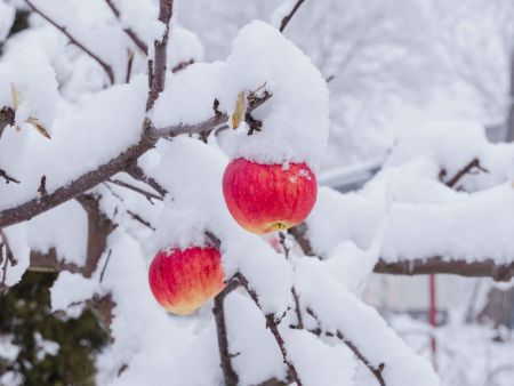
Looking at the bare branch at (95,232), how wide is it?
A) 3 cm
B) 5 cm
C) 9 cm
A
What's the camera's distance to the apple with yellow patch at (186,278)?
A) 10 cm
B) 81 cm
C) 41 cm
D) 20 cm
B
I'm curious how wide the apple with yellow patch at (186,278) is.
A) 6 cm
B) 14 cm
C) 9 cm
A
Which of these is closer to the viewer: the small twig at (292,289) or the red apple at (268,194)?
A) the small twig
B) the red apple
B
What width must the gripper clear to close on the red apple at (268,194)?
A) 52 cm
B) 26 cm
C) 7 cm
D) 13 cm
C
